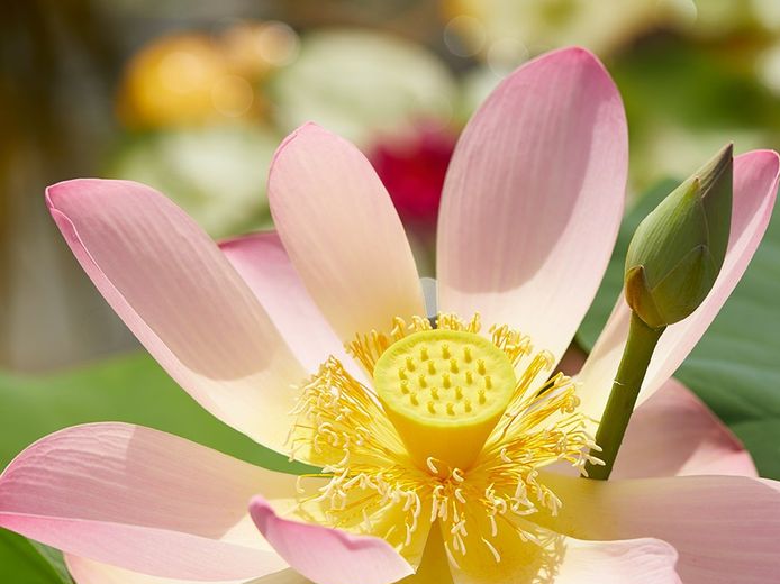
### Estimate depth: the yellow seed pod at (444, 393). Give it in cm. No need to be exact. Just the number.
38

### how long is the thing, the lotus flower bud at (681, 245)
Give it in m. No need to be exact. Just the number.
0.04

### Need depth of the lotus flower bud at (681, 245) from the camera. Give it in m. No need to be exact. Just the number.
0.33

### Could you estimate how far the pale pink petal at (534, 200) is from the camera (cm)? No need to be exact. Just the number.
39

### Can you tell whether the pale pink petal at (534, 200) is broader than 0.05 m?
No

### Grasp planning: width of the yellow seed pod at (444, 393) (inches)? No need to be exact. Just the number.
1

